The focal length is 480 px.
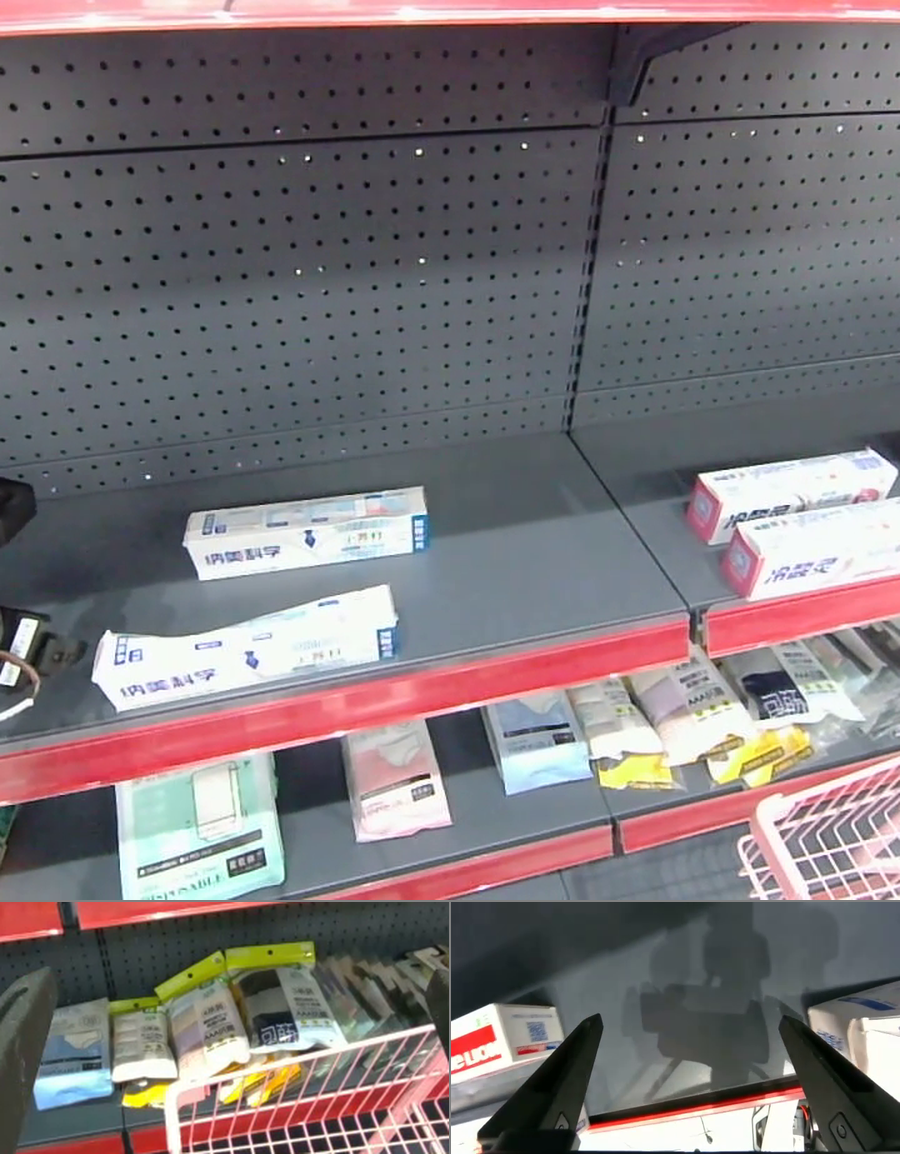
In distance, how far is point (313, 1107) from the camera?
769 mm

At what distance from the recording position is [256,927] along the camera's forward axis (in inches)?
33.91

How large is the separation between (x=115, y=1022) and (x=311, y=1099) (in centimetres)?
34.7

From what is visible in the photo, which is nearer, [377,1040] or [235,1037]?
[377,1040]

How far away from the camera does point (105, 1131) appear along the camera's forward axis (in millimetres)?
718

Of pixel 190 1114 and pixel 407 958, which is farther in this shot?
pixel 407 958

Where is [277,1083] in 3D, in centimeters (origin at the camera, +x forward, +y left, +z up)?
(73.7, -8.0, -8.1)

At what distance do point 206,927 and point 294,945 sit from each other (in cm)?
16.5

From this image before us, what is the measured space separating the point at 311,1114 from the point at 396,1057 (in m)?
0.168

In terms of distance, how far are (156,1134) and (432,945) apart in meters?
0.675

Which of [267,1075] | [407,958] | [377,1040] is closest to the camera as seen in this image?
[377,1040]

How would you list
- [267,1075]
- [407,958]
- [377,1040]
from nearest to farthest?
1. [377,1040]
2. [267,1075]
3. [407,958]

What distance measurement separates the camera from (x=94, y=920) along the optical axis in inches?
16.46

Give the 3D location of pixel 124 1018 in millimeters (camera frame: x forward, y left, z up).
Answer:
(828, 171, 17)

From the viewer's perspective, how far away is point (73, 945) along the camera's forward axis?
2.614 ft

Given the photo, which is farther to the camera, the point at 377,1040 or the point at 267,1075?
the point at 267,1075

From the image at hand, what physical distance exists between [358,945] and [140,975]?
42.7 cm

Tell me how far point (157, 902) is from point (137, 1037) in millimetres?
398

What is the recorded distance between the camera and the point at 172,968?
0.875m

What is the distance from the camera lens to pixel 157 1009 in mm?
854

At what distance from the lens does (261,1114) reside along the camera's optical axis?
769mm

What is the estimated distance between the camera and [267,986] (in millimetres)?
811

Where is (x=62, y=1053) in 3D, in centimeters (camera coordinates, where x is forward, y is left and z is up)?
(75.6, 25.4, -4.0)
